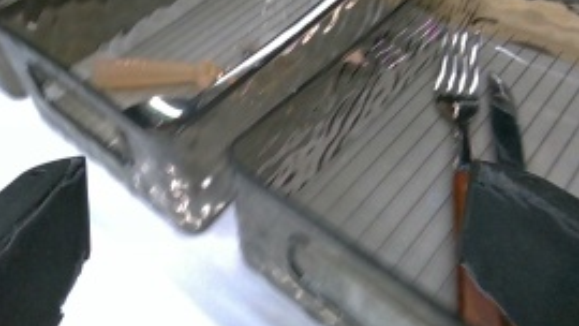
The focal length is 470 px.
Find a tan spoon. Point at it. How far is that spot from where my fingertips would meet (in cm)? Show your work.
Where the fingertips would meet: at (263, 173), depth ≈ 11.2 cm
Tan spoon: at (119, 73), depth ≈ 30.6 cm
Forward = object depth - fingertip depth = 30.6 - 11.2 = 19.4 cm
Right of the fingertips ≈ -8.0 cm
Down from the fingertips ≈ -5.4 cm
Total distance = √(forward² + right² + down²) = √(19.4² + (-8.0)² + (-5.4)²) = 21.7 cm
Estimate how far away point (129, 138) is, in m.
0.201
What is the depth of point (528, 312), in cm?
7.7
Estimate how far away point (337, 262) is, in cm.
15.0
